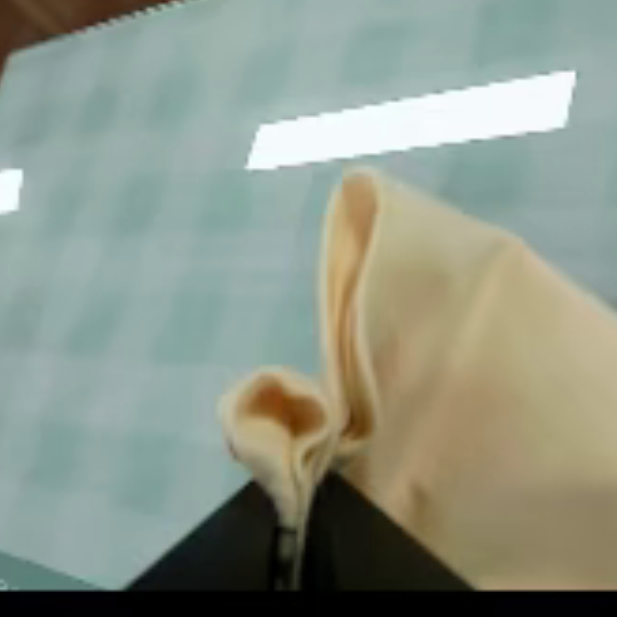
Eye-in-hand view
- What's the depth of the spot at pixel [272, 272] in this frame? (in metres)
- approx. 0.418 m
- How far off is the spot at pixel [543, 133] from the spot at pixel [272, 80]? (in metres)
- approx. 0.178 m
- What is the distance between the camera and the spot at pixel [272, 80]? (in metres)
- approx. 0.479 m
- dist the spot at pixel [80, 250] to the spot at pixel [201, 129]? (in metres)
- approx. 0.108 m
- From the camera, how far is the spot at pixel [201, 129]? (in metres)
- approx. 0.503 m
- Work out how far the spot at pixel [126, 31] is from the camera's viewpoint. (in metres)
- approx. 0.603 m
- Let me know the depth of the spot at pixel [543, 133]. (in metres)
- approx. 0.354 m
